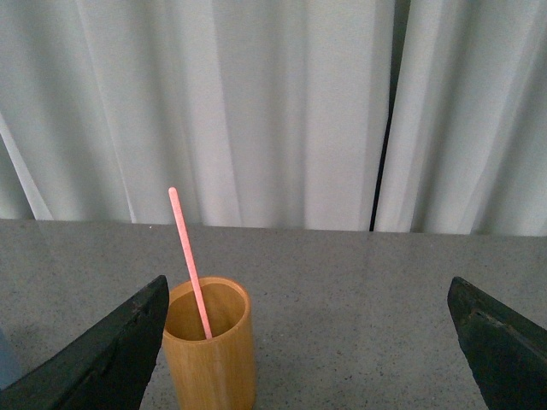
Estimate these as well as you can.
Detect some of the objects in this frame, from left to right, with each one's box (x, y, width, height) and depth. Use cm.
1. gray curtain: [0, 0, 547, 235]; 53.7 cm
2. orange wooden cup: [162, 277, 94, 133]; 27.6 cm
3. pink straw: [168, 187, 44, 152]; 30.8 cm

